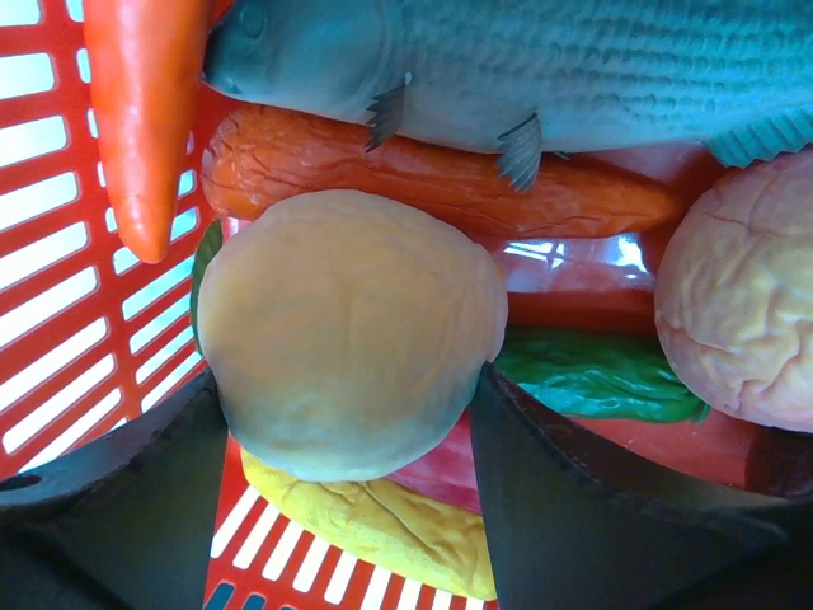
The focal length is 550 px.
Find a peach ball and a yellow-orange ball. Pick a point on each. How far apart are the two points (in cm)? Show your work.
Peach ball: pixel (781, 291), depth ≈ 11.8 cm
Yellow-orange ball: pixel (352, 317), depth ≈ 12.2 cm
Gap in the image plane ≈ 9.5 cm
Depth gap = 12.2 − 11.8 = 0.4 cm
Straight-line distance = √(gap in the image plane² + depth gap²) = √(9.5² + 0.4²) = 9.5 cm
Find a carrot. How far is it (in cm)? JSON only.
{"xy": [141, 115], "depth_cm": 14.3}
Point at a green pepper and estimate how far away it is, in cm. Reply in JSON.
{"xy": [592, 375], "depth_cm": 17.3}
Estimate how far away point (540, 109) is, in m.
0.133
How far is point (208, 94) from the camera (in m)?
0.175
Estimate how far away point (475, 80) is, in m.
0.130
